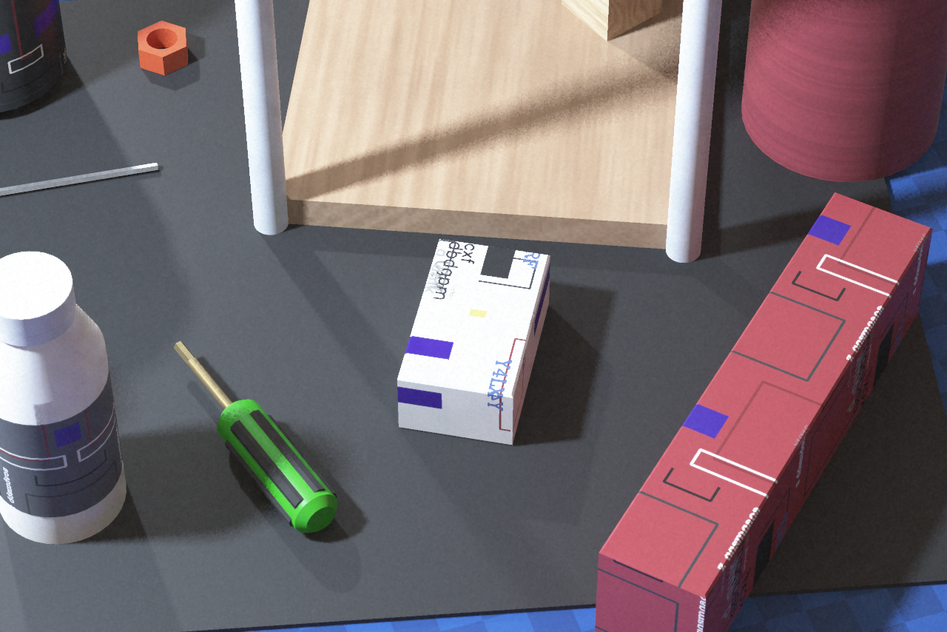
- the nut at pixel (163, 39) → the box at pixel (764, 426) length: 33.3 cm
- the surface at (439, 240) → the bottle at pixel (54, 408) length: 17.7 cm
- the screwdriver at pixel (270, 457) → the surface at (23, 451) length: 8.9 cm
